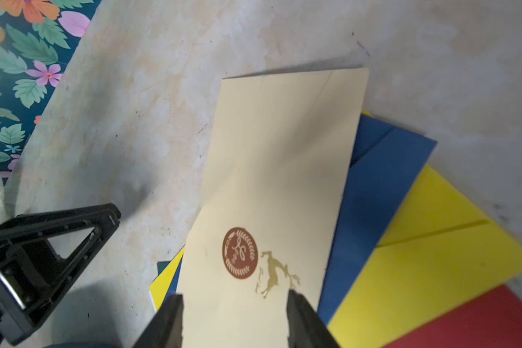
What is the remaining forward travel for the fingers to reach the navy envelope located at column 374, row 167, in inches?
About 2.0 inches.
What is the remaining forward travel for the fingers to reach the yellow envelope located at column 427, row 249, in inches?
About 0.8 inches.
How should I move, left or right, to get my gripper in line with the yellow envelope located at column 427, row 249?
Right.
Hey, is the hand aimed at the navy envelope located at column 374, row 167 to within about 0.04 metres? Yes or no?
No.
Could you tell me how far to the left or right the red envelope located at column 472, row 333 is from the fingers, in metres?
Right: 0.098 metres.
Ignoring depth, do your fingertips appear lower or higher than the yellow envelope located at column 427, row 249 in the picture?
Lower.
